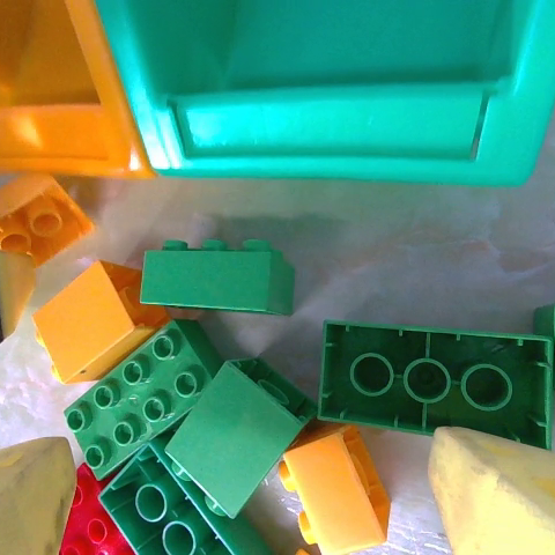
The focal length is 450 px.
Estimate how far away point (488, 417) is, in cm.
13.1
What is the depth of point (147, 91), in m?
0.14
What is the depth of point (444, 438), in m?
0.09
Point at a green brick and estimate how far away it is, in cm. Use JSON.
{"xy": [216, 280], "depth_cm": 15.1}
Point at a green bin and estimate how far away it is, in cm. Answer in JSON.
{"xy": [332, 128], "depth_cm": 13.7}
